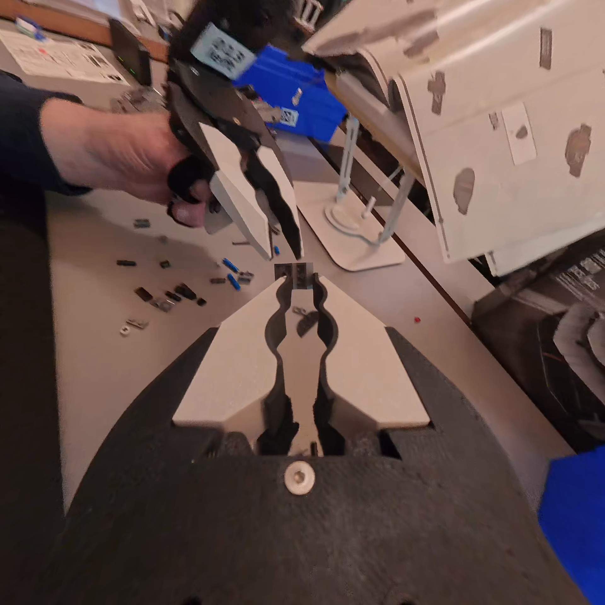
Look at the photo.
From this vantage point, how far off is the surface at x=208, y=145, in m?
I'd say 0.170 m.
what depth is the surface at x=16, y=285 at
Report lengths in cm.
Depth: 20.6 cm.
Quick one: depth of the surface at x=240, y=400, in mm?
68 mm.
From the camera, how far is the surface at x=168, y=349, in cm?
Estimated at 23.5 cm.
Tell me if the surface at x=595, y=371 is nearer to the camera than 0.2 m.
No.
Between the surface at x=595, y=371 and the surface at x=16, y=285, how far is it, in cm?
Close to 60.3 cm.
